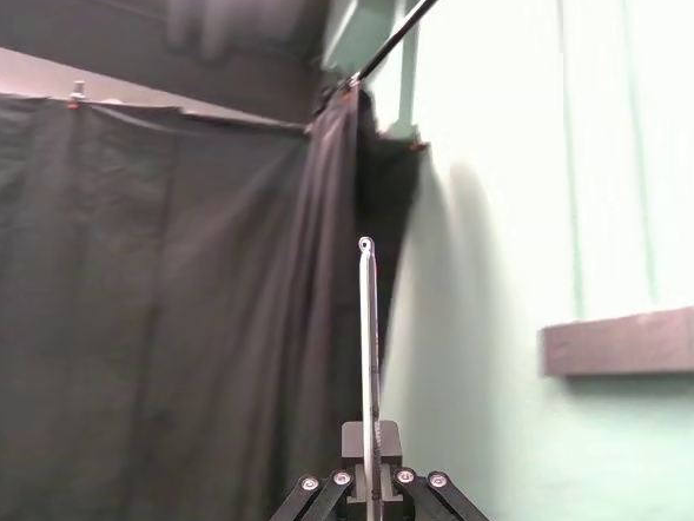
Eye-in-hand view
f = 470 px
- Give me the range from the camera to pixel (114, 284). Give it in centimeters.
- 120 centimeters from the camera.
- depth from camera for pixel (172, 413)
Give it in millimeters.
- 1139 millimeters or so.
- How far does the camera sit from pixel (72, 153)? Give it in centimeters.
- Somewhere near 128 centimeters.
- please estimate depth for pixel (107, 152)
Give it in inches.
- About 51 inches.
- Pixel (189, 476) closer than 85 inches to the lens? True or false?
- true
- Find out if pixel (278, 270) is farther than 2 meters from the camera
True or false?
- false
